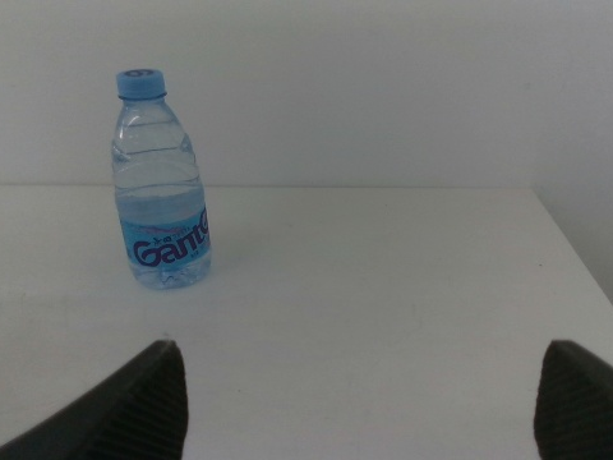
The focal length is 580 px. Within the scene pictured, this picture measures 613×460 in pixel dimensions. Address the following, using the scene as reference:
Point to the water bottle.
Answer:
(162, 179)

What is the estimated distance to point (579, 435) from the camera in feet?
0.326

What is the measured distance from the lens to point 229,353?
15.53 inches

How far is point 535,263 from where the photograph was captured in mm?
498

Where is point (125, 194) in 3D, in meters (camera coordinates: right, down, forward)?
(-0.133, -0.026, 0.431)

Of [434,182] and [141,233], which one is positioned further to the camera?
[434,182]

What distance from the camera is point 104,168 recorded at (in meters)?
0.649

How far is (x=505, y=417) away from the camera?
33.9cm

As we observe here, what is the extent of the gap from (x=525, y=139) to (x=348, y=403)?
38.7 centimetres

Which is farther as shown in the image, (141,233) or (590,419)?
(141,233)

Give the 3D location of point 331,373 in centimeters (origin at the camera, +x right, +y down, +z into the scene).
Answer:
(1.6, 9.3, 37.5)

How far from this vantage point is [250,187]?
2.140 feet

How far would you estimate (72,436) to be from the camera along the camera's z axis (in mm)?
81

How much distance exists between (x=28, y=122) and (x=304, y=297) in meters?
0.380

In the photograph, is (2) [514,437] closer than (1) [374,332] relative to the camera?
Yes

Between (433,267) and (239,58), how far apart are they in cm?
28.5

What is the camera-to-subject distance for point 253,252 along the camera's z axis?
519 mm

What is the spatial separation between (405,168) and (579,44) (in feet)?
0.678
